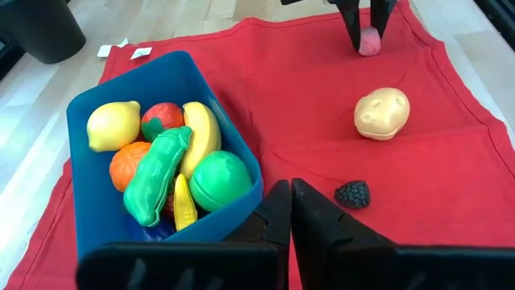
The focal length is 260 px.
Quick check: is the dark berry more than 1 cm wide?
Yes
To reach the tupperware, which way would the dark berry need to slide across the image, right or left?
Left
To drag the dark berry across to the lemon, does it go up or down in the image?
Up
